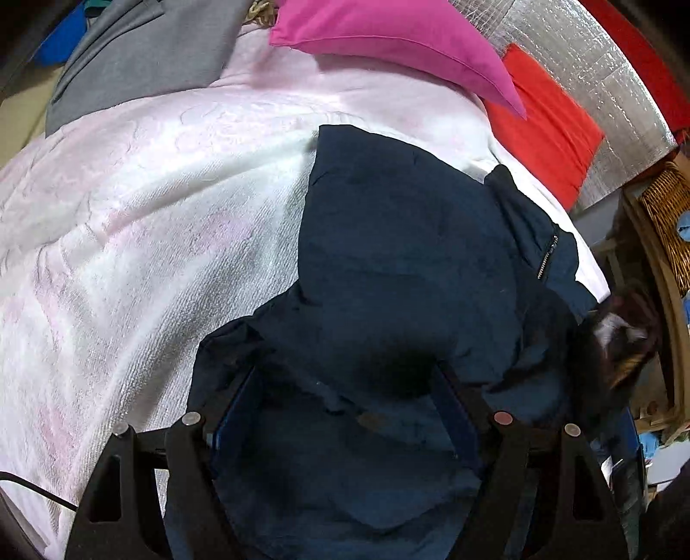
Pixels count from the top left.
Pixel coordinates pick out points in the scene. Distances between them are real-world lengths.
Give me the direct distance from the spot at (206, 412) to the spot at (463, 254).
15.7 cm
Guess how far the spot at (206, 412) is from the lens.
7.2 cm
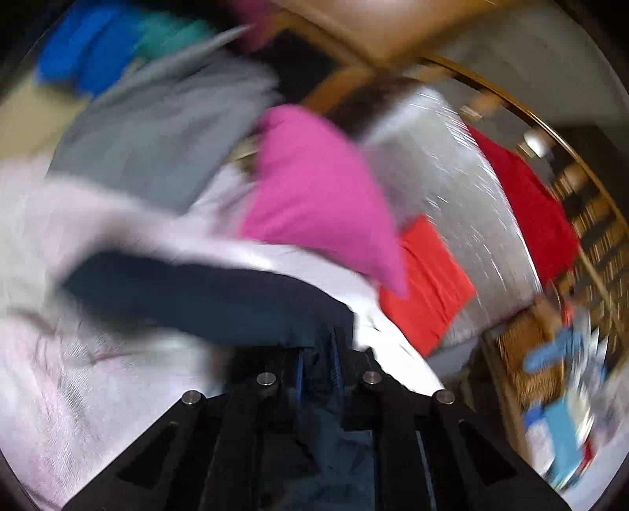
Give me the direct distance from the spot at (390, 323) to the spot at (438, 354).
64.5 cm
Guess how far the spot at (131, 391) is from the lens.
14.1 cm
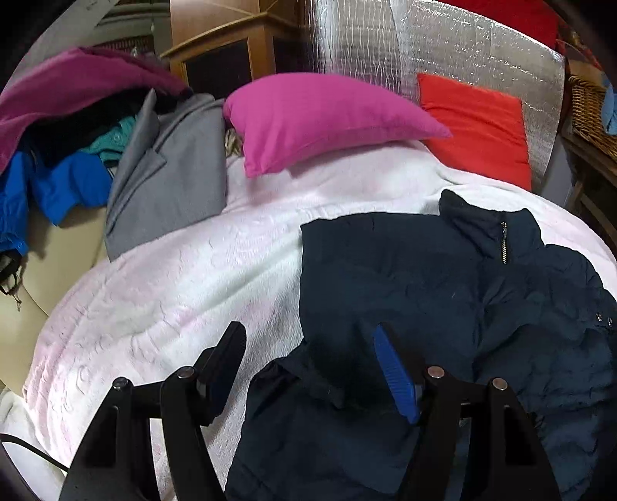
Give me the direct distance from the spot at (111, 322) to the spot at (225, 176).
33.5 cm
Guess how far the spot at (155, 364) is from the lens.
18.2 cm
